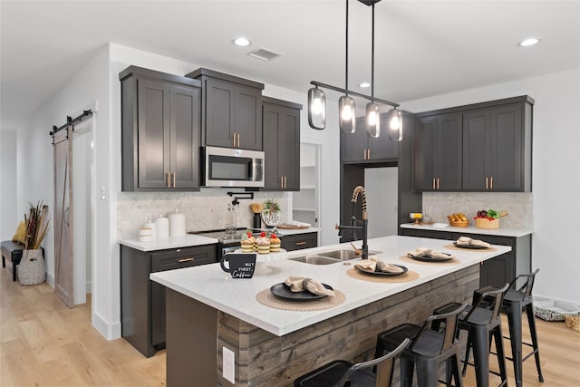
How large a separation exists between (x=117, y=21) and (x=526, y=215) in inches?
192

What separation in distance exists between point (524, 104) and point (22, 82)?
6.16 metres

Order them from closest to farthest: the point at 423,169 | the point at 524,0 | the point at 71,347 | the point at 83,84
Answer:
the point at 524,0, the point at 71,347, the point at 83,84, the point at 423,169

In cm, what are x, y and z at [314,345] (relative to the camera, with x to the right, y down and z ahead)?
(12, 75, 184)

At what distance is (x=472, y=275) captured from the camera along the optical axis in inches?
128

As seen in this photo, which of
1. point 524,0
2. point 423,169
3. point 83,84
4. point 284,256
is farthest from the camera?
point 423,169

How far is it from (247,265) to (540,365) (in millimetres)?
2588

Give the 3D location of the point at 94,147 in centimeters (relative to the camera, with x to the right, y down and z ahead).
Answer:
(-200, -47, 386)

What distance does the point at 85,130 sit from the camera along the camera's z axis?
4.36 m

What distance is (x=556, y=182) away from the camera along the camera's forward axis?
4.41 metres

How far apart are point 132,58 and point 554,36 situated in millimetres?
3905

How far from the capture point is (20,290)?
5270 mm

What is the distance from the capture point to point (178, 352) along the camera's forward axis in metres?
2.05

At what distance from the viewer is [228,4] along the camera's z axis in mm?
2787

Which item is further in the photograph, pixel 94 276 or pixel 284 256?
pixel 94 276

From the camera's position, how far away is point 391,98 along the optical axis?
5.62 meters

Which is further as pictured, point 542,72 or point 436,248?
point 542,72

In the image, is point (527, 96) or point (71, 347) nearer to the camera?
point (71, 347)

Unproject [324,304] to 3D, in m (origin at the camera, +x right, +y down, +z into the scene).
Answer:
(0.15, 0.47, 1.60)

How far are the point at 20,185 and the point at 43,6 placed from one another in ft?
20.3

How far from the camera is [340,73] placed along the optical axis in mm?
4387

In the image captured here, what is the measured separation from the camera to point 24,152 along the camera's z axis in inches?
288

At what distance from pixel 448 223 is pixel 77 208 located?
4870mm
